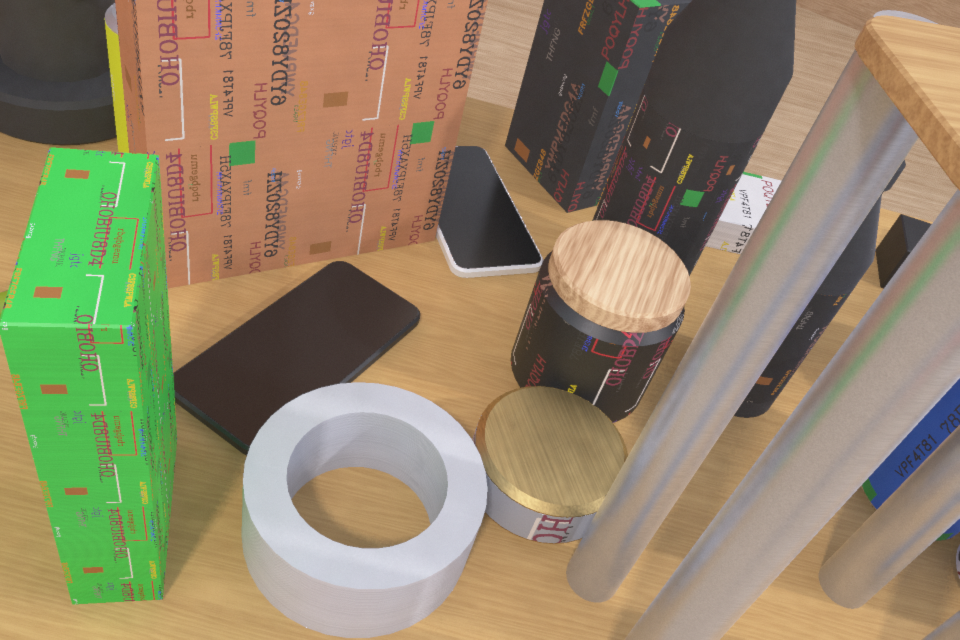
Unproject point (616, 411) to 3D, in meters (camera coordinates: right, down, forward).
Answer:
(0.081, 0.054, 0.511)

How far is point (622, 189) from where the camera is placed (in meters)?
0.54

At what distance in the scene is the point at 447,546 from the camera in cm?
39.2

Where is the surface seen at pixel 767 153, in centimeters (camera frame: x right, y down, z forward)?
(88.4, -51.2, 266.5)

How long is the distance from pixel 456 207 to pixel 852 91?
1.332ft

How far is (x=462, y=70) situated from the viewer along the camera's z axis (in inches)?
20.23

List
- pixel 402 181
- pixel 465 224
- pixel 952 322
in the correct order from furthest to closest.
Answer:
pixel 465 224 > pixel 402 181 > pixel 952 322

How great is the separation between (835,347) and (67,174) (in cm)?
51.4

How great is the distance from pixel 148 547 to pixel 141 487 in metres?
0.04

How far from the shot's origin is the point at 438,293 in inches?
22.67

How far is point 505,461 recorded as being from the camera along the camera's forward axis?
0.45 meters

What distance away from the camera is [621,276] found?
47.4cm

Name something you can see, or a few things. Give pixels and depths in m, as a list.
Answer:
- phone [482, 221]: 0.626 m

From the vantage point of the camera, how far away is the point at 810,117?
289.2 centimetres

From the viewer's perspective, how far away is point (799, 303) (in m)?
0.29

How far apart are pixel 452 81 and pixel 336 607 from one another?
0.30 meters

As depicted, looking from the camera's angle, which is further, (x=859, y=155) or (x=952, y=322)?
(x=859, y=155)

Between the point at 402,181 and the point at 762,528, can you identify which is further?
the point at 402,181
